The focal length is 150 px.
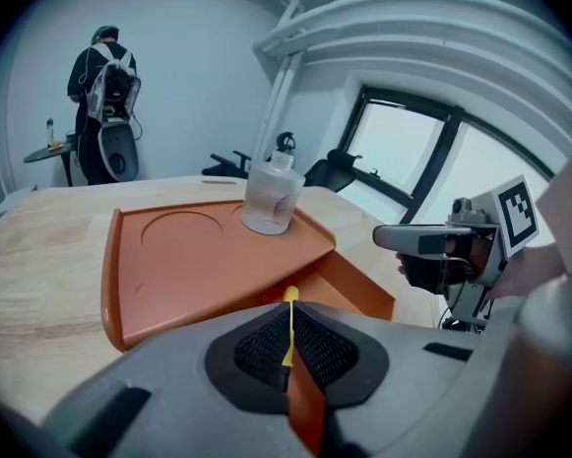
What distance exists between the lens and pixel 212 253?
0.416 ft

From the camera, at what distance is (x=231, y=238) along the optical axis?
15.2 centimetres

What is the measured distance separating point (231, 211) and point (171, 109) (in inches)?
73.72

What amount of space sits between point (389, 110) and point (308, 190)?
126.6cm

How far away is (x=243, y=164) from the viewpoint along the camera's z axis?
1.678 m

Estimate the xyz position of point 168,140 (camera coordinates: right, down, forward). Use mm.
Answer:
(-1289, -978, 1250)

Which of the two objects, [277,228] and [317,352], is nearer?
[317,352]

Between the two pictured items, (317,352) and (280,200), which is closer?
(317,352)

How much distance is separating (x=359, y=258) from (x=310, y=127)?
57.35 inches

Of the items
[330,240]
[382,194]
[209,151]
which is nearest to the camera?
[330,240]

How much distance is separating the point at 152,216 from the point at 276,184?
141mm

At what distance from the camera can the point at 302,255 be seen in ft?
0.552

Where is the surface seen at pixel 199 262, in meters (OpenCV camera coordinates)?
(-0.073, 0.028, 0.113)

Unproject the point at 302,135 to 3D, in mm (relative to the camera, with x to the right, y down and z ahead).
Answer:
(174, -974, 1398)

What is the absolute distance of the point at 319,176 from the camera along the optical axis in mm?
1182

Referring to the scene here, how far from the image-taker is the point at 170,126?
3.858ft

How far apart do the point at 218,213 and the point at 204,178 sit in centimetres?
35.2

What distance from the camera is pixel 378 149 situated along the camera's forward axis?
115.9cm

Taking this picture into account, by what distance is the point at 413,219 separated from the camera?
991 mm

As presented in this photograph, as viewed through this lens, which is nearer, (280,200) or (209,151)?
(280,200)

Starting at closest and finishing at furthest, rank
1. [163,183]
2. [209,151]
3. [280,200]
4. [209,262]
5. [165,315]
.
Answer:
[165,315]
[209,262]
[280,200]
[163,183]
[209,151]

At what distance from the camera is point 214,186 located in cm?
41.7

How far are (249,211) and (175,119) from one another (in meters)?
1.897
